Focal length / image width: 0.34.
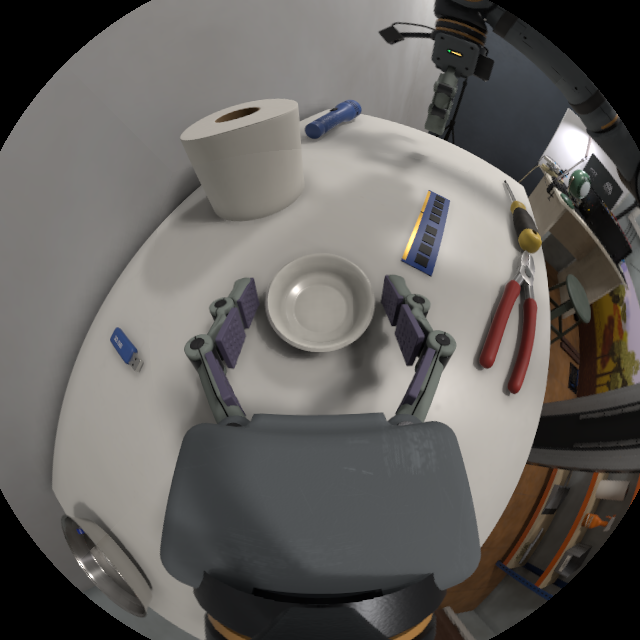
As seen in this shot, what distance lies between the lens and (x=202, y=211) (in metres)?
0.207

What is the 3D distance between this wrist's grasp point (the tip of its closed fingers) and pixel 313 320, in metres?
0.019

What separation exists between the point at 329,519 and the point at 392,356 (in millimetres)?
126

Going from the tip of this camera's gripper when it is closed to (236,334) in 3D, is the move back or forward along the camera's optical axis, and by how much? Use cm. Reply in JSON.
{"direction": "back", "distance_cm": 2.8}

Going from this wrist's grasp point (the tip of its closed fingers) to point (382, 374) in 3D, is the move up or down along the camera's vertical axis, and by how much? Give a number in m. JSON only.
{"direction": "down", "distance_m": 0.053}

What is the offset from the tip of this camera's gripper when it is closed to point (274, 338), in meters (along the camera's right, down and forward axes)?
(-0.032, 0.028, 0.013)

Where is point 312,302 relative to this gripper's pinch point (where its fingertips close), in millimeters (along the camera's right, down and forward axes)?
(-5, 3, 15)

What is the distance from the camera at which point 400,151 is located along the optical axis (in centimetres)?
25.3

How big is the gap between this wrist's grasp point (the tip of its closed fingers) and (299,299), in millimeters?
22

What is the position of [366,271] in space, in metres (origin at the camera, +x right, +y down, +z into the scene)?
(0.038, -0.039, 0.171)

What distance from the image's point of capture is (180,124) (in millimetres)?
143

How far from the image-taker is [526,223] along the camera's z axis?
16.8 cm

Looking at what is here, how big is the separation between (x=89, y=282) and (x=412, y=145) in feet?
1.664

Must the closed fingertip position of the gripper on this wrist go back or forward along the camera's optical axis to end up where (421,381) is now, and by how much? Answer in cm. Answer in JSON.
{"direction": "back", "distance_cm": 6.5}

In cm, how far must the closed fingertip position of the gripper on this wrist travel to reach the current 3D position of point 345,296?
2.4

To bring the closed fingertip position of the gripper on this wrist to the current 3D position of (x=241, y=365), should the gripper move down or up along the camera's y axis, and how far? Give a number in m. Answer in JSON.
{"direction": "down", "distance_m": 0.048}

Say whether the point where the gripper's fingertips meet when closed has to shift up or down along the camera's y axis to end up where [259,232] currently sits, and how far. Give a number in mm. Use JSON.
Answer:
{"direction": "up", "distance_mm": 67}

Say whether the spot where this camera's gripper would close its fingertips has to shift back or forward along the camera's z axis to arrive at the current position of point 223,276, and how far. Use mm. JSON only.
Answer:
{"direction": "forward", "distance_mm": 33}

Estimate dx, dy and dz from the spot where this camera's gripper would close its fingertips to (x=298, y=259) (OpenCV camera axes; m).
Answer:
(-0.015, -0.026, 0.007)

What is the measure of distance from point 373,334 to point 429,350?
67 mm
